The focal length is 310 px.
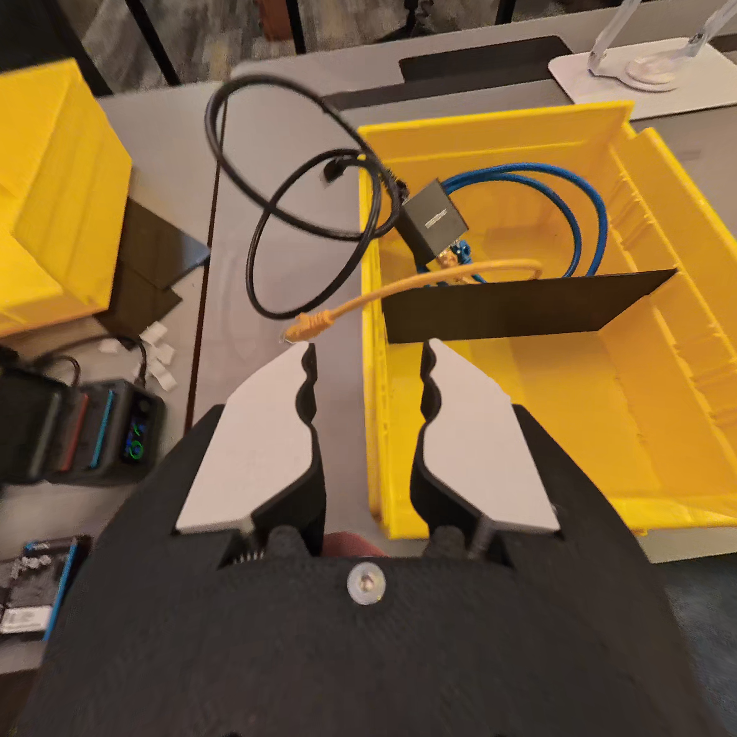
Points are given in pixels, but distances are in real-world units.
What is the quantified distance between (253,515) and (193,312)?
1.056ft

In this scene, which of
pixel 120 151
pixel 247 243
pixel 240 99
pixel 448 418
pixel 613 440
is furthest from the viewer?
pixel 240 99

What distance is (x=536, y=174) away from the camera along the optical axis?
0.282 m

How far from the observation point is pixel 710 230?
0.185 metres

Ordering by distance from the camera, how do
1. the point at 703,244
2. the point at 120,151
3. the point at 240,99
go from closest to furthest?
the point at 703,244
the point at 120,151
the point at 240,99

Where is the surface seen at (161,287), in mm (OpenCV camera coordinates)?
(-228, -90, 341)

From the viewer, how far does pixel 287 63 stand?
20.18 inches

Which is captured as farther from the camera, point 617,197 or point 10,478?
point 617,197

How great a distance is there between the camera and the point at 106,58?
210.7 centimetres

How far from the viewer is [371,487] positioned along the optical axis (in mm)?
140

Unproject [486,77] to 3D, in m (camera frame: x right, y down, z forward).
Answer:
(0.173, -0.425, 0.452)

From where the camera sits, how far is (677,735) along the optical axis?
1.51 inches

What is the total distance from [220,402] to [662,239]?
0.357 meters

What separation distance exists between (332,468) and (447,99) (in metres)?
0.517

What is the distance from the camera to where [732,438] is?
175 millimetres

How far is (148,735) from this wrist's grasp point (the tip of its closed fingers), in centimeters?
12.2

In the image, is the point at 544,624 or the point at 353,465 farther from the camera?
the point at 353,465

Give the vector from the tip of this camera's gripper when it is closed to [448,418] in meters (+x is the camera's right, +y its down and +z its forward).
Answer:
(0.022, 0.024, -0.057)

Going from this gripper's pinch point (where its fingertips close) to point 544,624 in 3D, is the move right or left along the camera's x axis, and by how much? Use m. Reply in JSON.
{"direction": "right", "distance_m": 0.025}

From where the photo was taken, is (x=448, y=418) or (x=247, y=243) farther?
(x=247, y=243)

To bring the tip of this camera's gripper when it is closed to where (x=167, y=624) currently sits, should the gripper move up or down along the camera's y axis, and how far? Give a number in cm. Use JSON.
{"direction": "down", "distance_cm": 4.7}

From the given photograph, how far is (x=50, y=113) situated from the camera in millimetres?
376

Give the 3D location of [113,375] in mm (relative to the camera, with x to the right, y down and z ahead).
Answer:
(-248, 7, 301)

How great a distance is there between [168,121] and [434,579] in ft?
2.190

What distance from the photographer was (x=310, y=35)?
2059 mm

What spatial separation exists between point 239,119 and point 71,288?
13.60 inches

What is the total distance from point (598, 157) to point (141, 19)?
5.777ft
